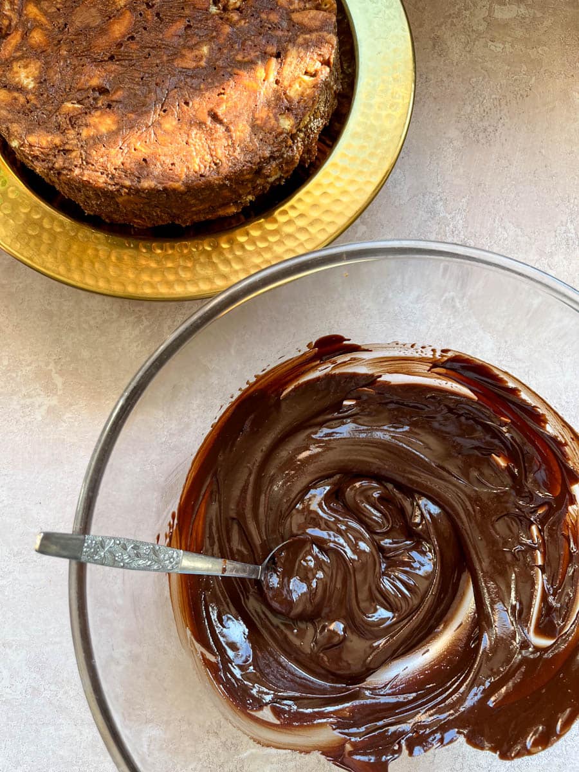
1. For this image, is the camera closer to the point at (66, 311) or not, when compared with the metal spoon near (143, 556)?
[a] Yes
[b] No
b
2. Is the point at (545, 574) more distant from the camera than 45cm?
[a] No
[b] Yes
b
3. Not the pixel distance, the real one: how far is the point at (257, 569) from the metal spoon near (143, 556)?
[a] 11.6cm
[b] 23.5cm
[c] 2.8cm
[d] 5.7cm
a
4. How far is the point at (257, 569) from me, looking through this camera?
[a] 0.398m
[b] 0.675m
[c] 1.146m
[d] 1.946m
b
